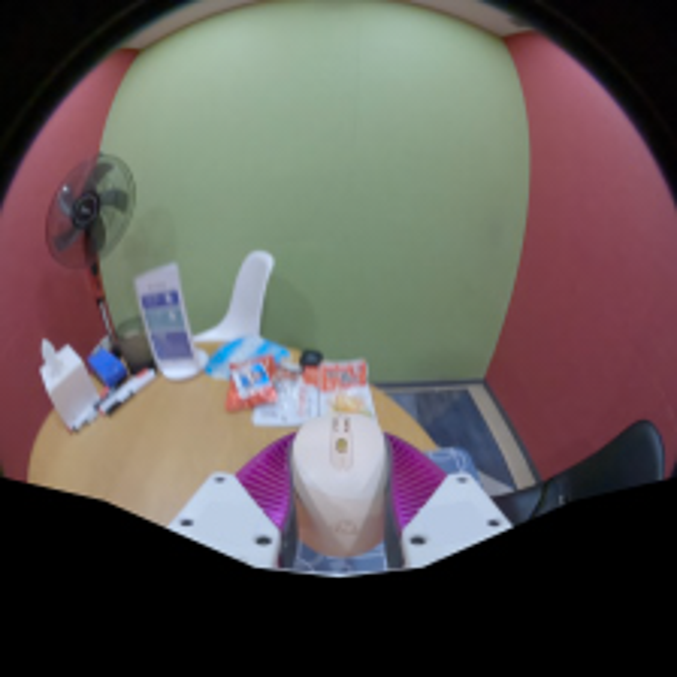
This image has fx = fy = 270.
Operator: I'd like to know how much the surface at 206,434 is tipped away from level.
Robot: About 0°
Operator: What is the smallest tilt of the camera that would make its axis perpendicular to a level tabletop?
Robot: About 59°
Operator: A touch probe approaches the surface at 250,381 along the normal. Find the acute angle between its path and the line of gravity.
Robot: About 12°
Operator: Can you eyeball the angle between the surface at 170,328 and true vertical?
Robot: About 4°
